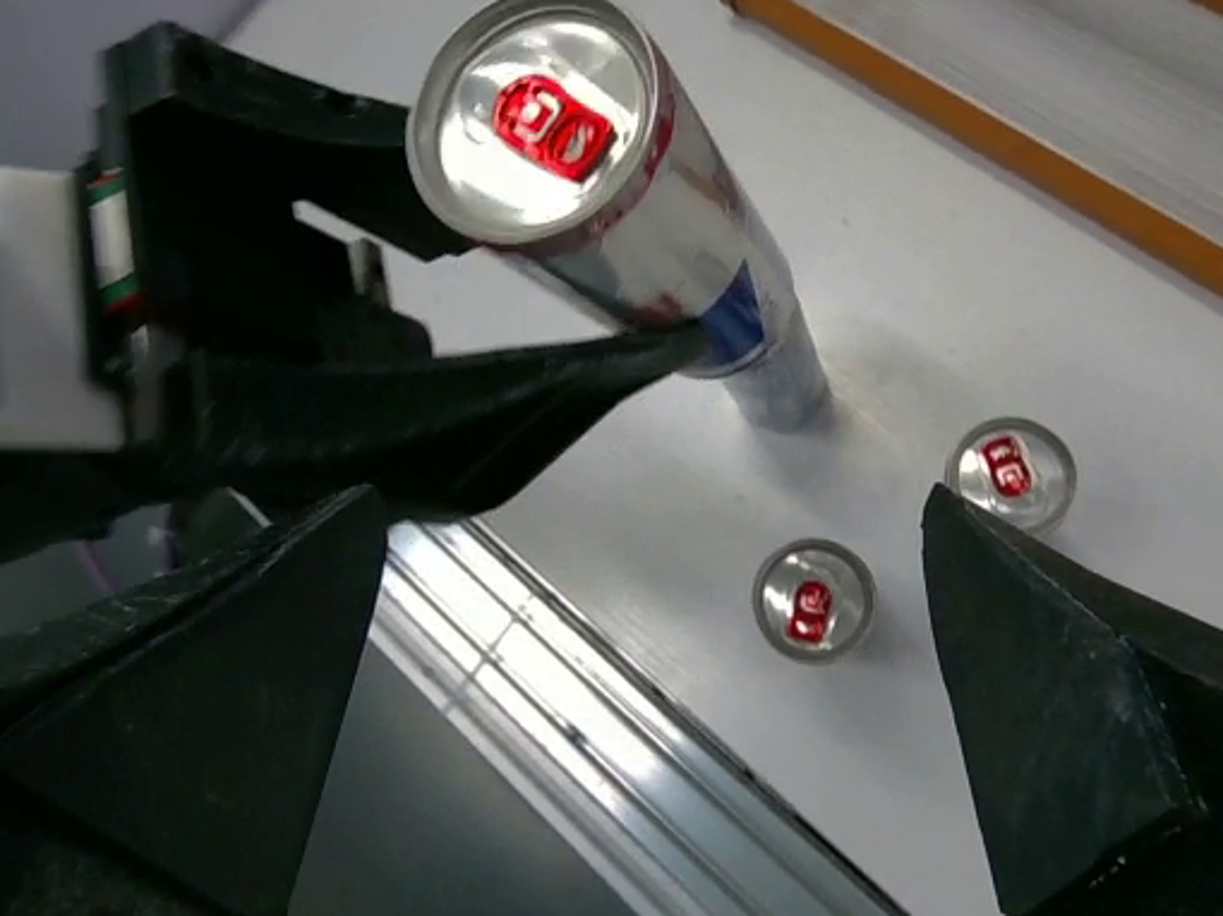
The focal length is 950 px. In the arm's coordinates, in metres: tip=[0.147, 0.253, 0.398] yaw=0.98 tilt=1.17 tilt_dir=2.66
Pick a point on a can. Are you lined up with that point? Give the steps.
Can: pixel (814, 591)
Going straight down, the gripper lands at: (834, 612)
Gap right in the image ≈ -0.008 m
Gap up in the image ≈ 0.009 m
Image right, in the arm's axes = (cos(yaw), sin(yaw)) = (cos(0.98), sin(0.98)) = (0.557, 0.830)
Image up, in the arm's axes = (-sin(yaw), cos(yaw)) = (-0.830, 0.557)
Move = gap right * image right + gap up * image up = -0.008 * (0.557, 0.830) + 0.009 * (-0.830, 0.557) = (-0.012, -0.002) m
New position = tip + move = (0.147, 0.253) + (-0.012, -0.002) = (0.135, 0.251) m
Distance to move = sqrt((-0.012)^2 + (-0.002)^2) = 0.012 m
Lined up (within 0.02 m)? 0.012 < 0.02, so yes
